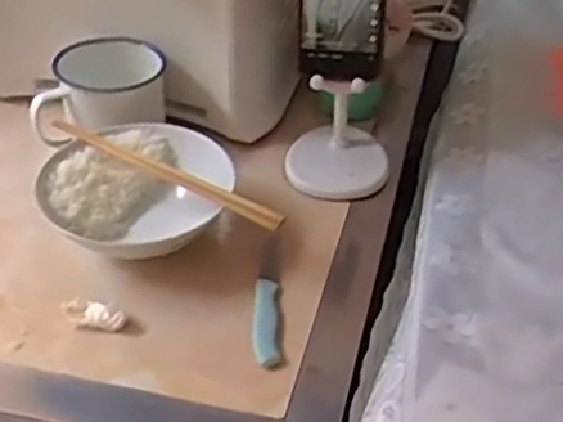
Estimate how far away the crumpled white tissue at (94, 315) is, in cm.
61.0
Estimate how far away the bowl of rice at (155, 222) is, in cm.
67.4
